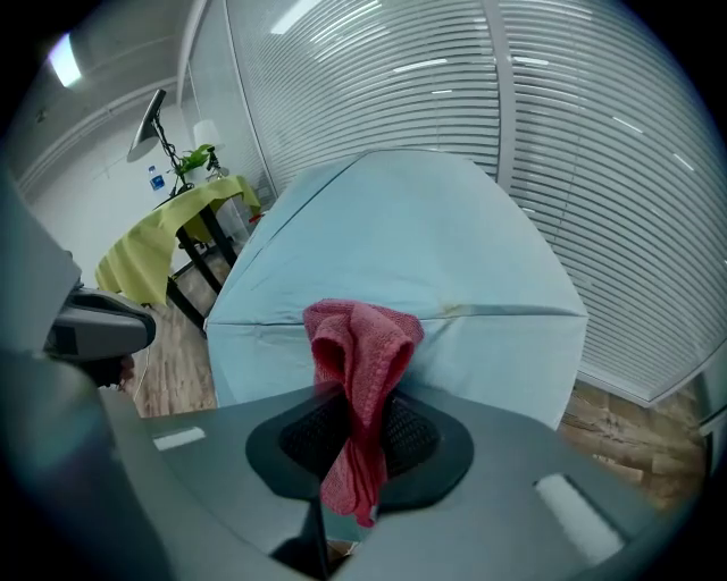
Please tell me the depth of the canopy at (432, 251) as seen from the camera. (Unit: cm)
12.5 cm

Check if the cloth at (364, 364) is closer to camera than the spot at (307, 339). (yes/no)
yes

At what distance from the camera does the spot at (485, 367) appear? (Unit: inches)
3.6 in

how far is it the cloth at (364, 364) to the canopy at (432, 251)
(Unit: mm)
96 mm

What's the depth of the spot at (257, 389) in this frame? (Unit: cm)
15.0 cm

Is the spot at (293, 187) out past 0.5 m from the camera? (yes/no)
no

